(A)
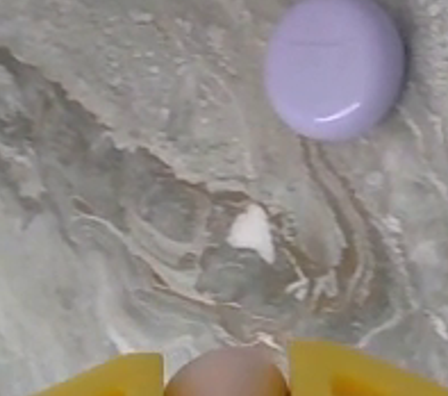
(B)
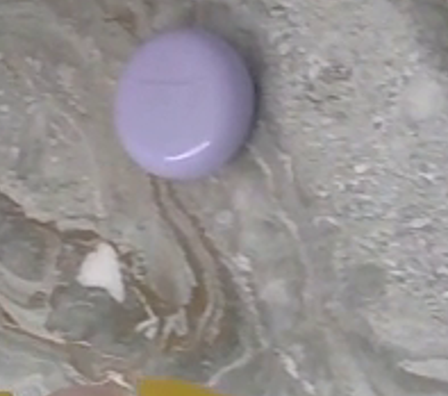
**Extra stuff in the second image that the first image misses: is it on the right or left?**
Right.

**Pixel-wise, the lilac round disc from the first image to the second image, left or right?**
Left.

